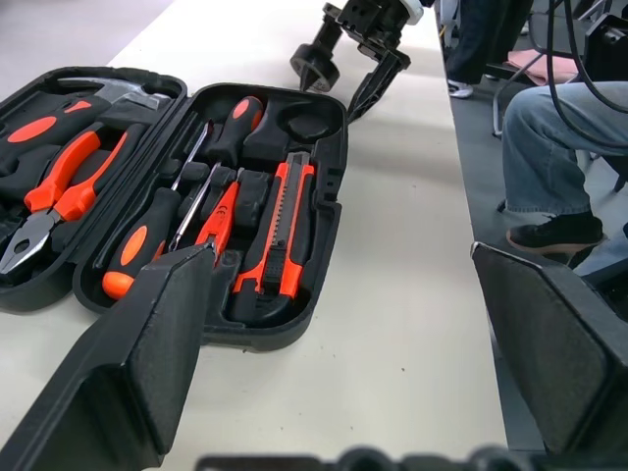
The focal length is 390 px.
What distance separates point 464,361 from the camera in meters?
0.220

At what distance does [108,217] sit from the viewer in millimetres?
243

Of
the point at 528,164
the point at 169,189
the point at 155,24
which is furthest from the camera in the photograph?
the point at 528,164

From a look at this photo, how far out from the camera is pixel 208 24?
471mm

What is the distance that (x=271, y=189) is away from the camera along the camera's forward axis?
0.274 meters

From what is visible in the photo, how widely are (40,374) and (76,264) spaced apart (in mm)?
60

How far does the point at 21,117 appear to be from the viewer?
0.306 meters

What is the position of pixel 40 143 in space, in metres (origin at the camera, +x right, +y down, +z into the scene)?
(-0.201, -0.069, 0.281)

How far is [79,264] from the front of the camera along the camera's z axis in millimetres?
219

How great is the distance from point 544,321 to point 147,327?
7.2 centimetres

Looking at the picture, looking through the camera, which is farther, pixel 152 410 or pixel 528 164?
pixel 528 164

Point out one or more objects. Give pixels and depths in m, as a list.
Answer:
- grey tape roll (311, 67): 0.362 m

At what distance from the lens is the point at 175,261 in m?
0.081

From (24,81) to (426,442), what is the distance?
0.449 meters

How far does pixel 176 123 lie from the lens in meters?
0.311

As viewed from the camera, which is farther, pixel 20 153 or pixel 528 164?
pixel 528 164

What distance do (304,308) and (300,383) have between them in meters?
0.040

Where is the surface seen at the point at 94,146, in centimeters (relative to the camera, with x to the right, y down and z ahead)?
(-16.9, -7.1, 29.7)
